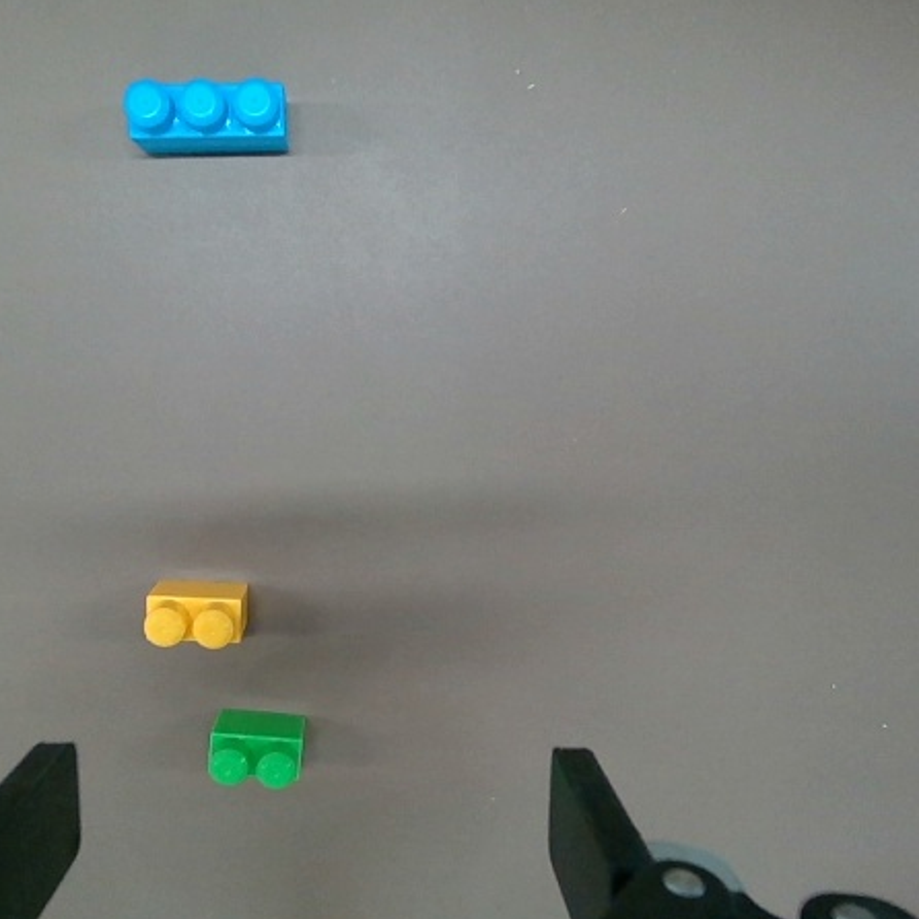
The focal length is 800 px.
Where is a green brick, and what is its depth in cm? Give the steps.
Pixel: (254, 742)
Edge pixels: (211, 745), (302, 753)
Apparent size = sqrt((302 - 211)^2 + (753 - 745)^2) = 91 px
Actual size: about 6.1 cm
Distance from the camera = focal length * actual size / apparent size = 800 * 6.1 / 91 = 53.6 cm
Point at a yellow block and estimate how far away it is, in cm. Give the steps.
Pixel: (205, 613)
Edge pixels: (145, 615), (246, 615)
Apparent size = 246 - 145 = 101 px
Actual size: about 6.5 cm
Distance from the camera = focal length * actual size / apparent size = 800 * 6.5 / 101 = 51.5 cm
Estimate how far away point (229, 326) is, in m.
0.539
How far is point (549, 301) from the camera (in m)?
0.544
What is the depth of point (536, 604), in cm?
57.7
